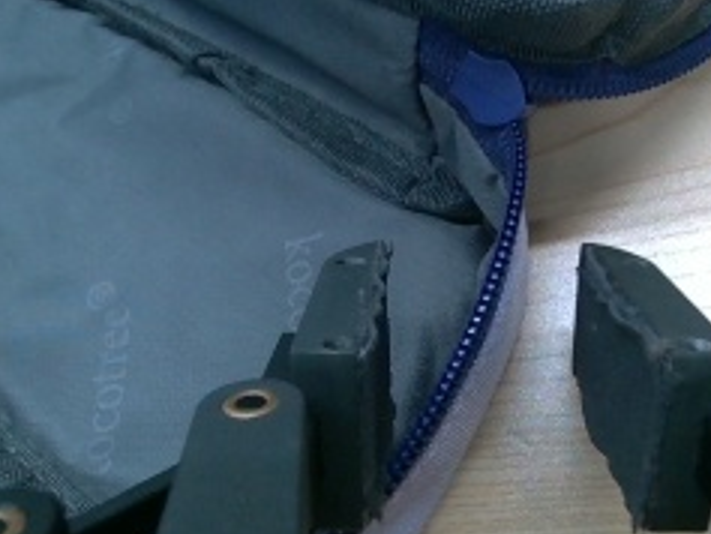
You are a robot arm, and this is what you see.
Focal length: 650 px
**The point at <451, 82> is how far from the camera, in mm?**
103

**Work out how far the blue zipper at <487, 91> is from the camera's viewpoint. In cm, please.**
10.0

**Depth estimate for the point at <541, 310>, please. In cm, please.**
12.5

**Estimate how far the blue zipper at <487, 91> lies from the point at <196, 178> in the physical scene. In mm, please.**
72

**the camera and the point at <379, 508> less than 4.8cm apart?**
no

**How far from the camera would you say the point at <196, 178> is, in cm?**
14.6

